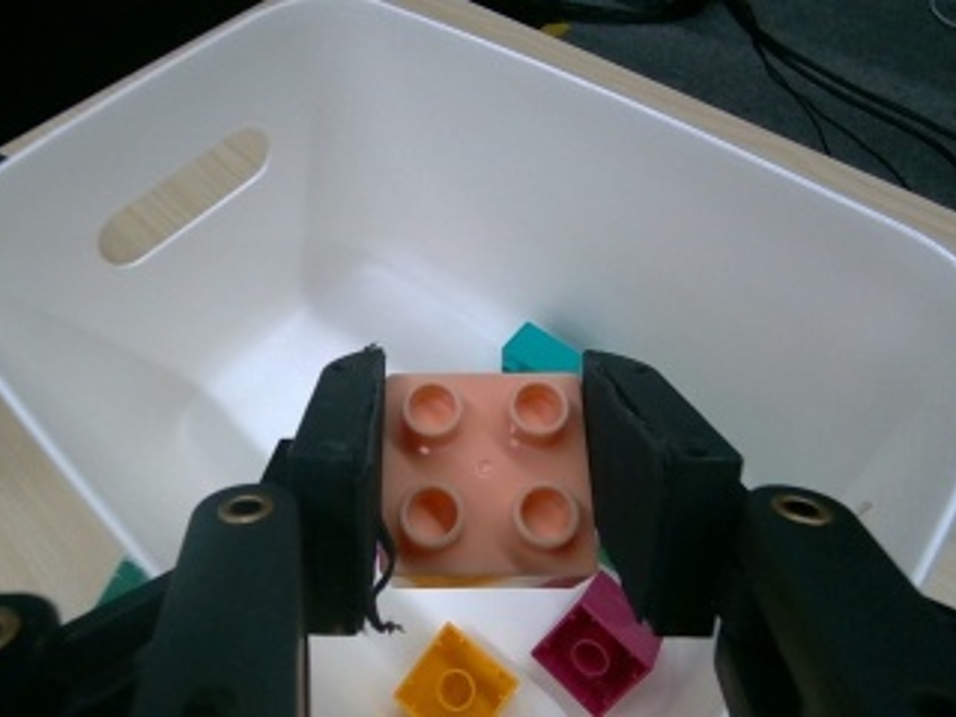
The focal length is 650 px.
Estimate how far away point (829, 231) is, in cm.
17.9
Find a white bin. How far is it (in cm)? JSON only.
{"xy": [751, 225], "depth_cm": 19.6}
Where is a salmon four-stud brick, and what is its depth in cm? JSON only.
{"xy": [482, 485], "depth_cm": 9.5}
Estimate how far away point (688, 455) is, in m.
0.072
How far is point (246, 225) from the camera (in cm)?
29.2
